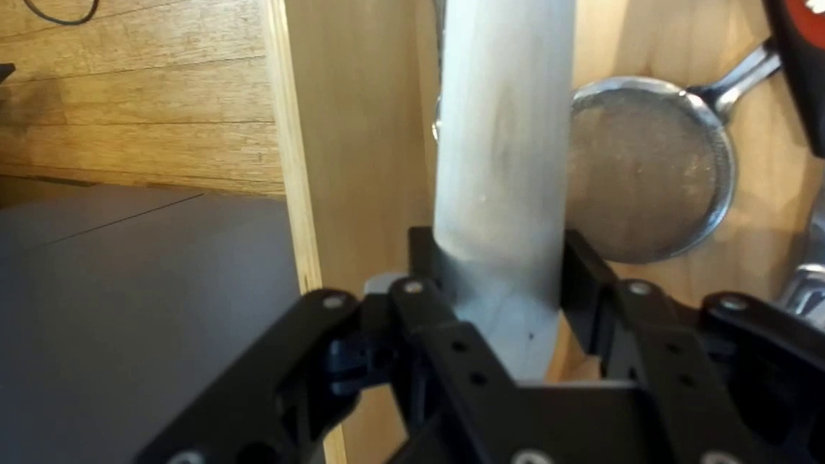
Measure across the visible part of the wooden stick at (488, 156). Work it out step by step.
Actual span ~ 3.6 cm
Opposite edges: (438, 154), (565, 161)
Span in the image = sqrt((565 - 438)**2 + (161 - 154)**2) = 127 px
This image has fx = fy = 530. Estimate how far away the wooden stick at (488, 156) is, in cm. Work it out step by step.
Distance = focal length * actual span / span in the image = 530 * 3.6 / 127 = 15.0 cm
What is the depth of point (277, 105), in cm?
19.0
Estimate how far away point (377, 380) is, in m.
0.12
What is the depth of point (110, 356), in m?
0.51
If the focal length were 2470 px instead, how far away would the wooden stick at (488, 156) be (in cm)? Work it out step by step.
Distance = focal length * actual span / span in the image = 2470 * 3.6 / 127 = 70.0 cm
